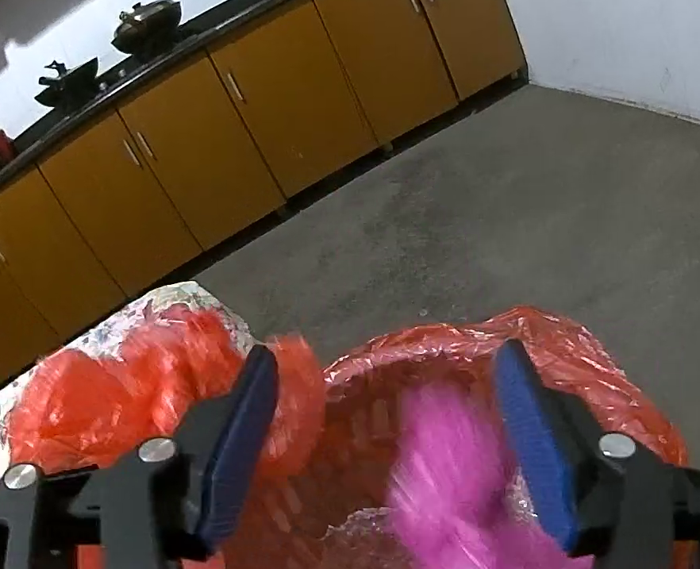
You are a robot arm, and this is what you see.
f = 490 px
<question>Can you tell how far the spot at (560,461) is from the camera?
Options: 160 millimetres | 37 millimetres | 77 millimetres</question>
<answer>77 millimetres</answer>
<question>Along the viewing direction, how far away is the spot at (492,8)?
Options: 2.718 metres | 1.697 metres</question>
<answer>1.697 metres</answer>
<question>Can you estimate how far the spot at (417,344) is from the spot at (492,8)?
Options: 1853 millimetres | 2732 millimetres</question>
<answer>1853 millimetres</answer>
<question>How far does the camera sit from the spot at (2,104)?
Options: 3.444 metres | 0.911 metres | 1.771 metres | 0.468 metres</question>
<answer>1.771 metres</answer>
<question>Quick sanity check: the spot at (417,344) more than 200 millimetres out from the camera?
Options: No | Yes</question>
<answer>Yes</answer>
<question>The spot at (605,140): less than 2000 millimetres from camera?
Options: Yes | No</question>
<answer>Yes</answer>
